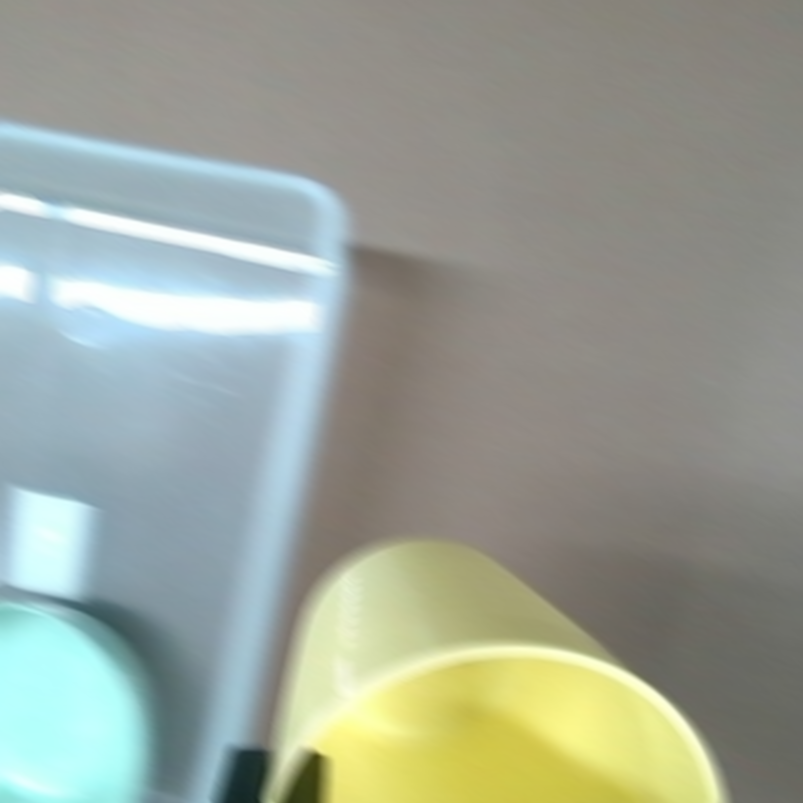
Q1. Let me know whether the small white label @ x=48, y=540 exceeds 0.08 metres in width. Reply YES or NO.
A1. NO

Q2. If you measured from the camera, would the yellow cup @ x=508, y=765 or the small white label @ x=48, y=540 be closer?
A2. The yellow cup

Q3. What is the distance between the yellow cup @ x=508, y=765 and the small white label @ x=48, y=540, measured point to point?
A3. 0.266 metres

